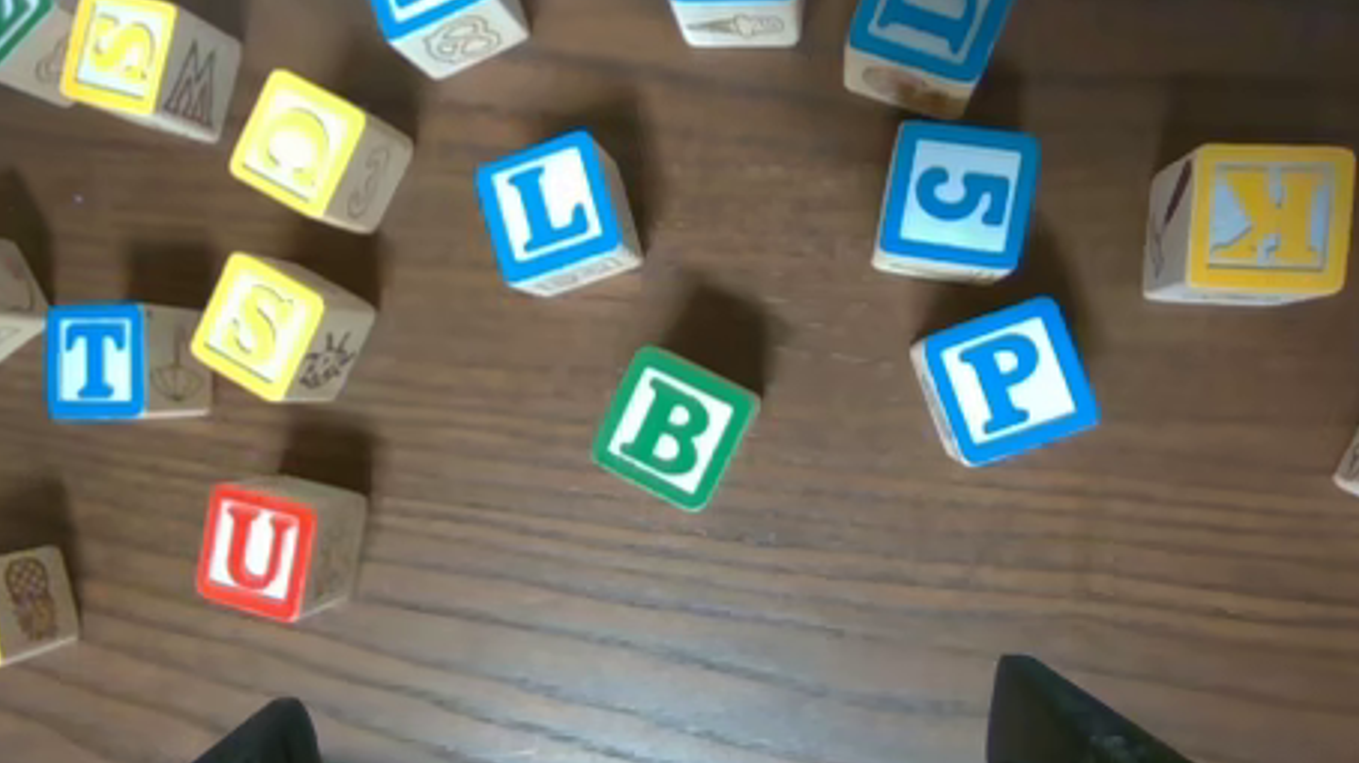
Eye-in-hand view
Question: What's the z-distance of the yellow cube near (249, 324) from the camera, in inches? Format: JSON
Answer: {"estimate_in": 9.8}

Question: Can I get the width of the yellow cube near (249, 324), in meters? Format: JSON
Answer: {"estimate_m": 0.040}

